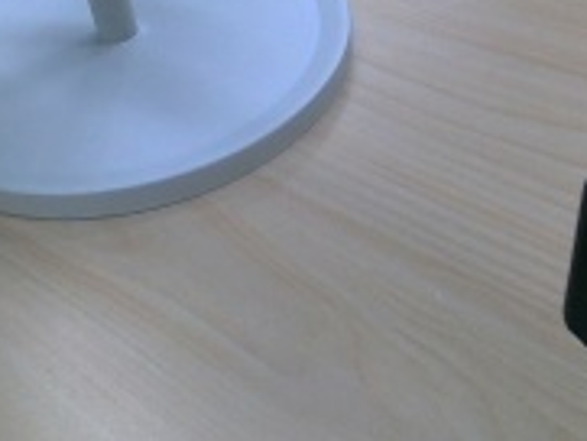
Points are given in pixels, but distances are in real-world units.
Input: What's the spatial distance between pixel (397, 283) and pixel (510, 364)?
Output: Around 3.8 cm.
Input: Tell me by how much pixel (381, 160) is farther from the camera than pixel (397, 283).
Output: Pixel (381, 160) is 3.6 cm farther back.
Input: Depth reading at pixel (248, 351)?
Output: Pixel (248, 351) sits about 20.8 cm away.
